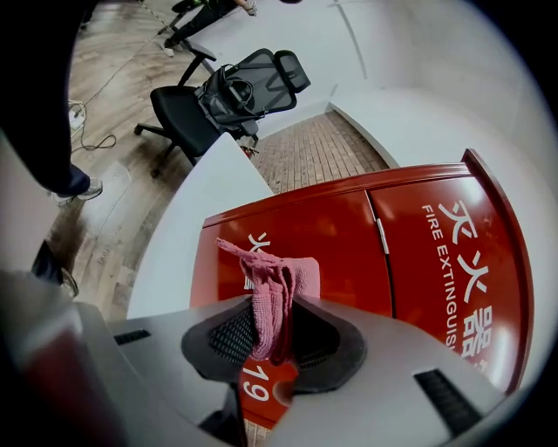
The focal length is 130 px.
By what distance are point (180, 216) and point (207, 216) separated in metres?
0.067

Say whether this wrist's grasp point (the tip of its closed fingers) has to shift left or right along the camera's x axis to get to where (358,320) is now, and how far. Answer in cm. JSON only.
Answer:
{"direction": "right", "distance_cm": 5.0}

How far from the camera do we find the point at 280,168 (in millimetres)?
1245

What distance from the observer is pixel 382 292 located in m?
0.093

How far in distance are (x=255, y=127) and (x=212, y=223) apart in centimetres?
72.2

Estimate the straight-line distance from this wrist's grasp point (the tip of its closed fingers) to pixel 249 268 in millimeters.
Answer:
25

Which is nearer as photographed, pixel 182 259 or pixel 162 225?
pixel 162 225

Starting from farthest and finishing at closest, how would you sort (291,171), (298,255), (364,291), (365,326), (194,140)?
(291,171) > (194,140) > (298,255) > (364,291) > (365,326)

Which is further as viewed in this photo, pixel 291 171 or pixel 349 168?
pixel 291 171

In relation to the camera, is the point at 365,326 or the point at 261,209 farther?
the point at 261,209

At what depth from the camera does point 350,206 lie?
0.137m

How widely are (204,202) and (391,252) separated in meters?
0.356

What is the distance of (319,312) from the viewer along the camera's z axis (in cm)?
7.0

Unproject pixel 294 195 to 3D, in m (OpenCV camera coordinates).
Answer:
(0.026, -0.047, 0.178)

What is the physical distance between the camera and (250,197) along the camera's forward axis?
1.569 feet

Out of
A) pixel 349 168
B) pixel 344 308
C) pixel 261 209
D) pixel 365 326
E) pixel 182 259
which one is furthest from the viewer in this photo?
pixel 349 168

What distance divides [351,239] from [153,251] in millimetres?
298

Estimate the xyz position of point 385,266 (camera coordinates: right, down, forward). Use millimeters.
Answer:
(103, 34, 99)

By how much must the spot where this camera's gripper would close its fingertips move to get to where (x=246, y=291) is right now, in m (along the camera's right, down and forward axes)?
(-0.029, 0.024, 0.049)

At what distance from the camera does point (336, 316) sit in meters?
0.061

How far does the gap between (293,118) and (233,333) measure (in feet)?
8.390

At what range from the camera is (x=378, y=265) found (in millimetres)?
103

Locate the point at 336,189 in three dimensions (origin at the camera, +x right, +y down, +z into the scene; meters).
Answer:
(0.077, -0.050, 0.152)

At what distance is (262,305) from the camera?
0.294ft

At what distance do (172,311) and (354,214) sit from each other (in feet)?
1.053

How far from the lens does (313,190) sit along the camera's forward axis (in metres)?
0.167

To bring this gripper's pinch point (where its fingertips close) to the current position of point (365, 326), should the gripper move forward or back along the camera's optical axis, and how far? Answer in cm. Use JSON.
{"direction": "back", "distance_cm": 5.9}
